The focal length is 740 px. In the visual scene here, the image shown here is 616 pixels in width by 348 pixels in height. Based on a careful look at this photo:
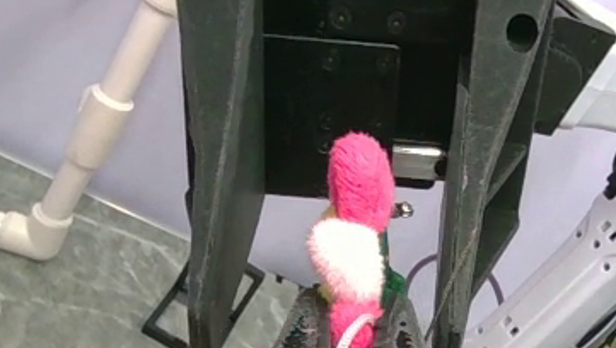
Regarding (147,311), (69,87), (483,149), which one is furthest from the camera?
(69,87)

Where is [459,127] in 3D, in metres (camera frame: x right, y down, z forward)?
(0.036, -0.011, 0.169)

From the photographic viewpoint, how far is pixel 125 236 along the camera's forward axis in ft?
2.506

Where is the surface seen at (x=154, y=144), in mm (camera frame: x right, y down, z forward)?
(-161, -31, 820)

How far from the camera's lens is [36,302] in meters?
0.638

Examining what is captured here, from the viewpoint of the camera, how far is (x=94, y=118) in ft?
1.973

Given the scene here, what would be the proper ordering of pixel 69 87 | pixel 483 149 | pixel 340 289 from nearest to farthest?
1. pixel 340 289
2. pixel 483 149
3. pixel 69 87

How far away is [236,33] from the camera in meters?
0.182

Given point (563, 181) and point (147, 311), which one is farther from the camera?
point (563, 181)

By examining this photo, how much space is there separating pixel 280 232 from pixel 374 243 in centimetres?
74.8

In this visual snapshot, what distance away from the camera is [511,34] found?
18.0 centimetres

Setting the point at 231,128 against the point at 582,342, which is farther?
the point at 582,342

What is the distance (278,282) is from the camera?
84.4 cm

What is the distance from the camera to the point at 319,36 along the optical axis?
0.209 m

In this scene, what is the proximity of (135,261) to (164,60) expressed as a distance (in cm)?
20.5

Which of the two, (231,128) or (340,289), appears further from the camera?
(231,128)

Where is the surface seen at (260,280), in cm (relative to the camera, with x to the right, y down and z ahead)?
(-5.0, 11.7, 81.1)

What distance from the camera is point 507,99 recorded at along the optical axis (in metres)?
0.170

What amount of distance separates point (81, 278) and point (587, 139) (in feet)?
1.774

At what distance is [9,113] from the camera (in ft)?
2.659

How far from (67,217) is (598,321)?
44.8 cm

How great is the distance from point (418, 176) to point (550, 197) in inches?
25.67

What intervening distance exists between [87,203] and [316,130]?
1.984 feet
